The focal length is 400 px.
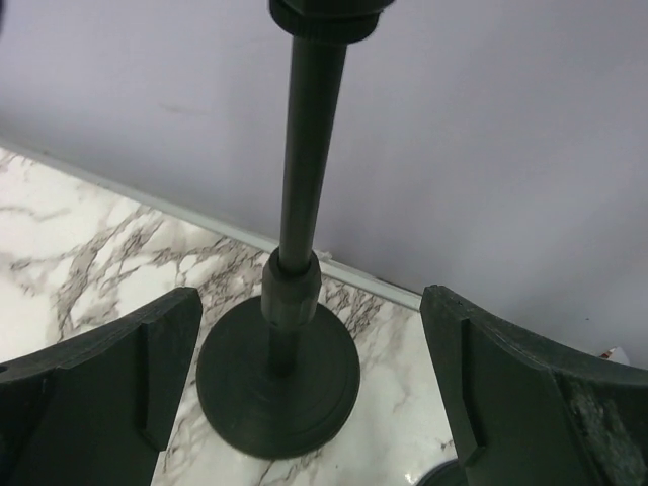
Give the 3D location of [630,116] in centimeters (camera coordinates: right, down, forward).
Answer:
(14.7, -6.2, 19.0)

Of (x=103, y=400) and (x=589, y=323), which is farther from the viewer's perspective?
(x=589, y=323)

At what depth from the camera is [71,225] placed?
1.014ft

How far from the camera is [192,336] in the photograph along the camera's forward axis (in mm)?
140

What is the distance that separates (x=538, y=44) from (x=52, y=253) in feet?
1.11

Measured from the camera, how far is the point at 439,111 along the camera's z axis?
223 millimetres

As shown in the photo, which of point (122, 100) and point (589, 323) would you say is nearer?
point (122, 100)

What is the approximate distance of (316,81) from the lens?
0.290ft

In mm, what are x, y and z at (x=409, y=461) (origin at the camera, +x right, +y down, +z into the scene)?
(54, 140, 256)

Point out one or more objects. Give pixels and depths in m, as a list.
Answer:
- black pole (304,152): 0.105 m

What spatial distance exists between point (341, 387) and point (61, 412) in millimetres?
213

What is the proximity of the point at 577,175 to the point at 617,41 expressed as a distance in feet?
0.25

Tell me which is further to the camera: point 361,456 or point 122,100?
point 122,100

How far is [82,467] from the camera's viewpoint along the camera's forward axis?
0.254ft

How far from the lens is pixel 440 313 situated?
0.13m

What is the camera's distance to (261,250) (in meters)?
0.32

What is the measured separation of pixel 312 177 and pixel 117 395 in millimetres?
72

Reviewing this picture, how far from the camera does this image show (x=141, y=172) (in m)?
0.36
